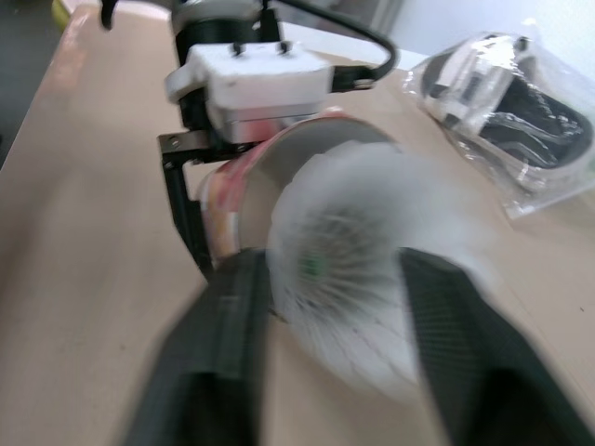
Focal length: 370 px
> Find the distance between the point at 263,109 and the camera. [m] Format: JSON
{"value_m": 0.130}
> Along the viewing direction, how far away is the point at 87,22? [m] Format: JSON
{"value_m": 0.414}
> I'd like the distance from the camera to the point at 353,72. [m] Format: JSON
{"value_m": 0.179}
